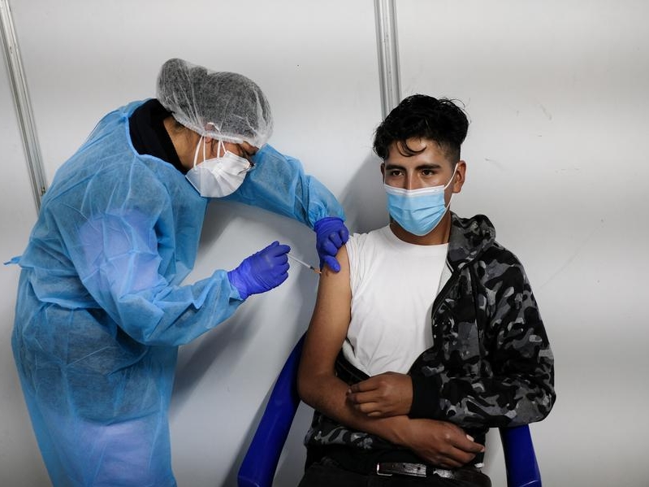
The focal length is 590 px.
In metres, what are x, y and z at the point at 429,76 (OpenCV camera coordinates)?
(0.32, -0.51, 1.80)

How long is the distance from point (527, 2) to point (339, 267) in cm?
97

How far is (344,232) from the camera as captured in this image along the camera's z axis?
1.68 meters

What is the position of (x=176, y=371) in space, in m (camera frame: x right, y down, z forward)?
(-0.54, 0.47, 2.13)

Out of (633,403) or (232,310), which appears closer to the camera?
(232,310)

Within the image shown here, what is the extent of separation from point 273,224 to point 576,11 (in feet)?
3.74

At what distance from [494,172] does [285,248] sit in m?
0.73

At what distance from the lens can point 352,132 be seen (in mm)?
1883

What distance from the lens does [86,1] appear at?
1.89 meters

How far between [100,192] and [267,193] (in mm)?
524

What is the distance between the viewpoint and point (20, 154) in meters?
2.02

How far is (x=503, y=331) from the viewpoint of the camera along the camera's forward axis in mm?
1521

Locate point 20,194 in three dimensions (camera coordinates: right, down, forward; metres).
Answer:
(-1.06, -0.17, 2.05)

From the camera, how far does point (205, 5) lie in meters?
1.86

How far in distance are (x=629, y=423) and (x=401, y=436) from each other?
3.22ft

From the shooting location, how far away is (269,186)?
1813 millimetres

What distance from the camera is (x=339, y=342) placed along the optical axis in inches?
63.6

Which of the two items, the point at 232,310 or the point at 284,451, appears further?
the point at 284,451

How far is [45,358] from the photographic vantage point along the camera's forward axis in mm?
1614

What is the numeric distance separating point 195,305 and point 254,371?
699 millimetres

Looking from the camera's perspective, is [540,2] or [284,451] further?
[284,451]
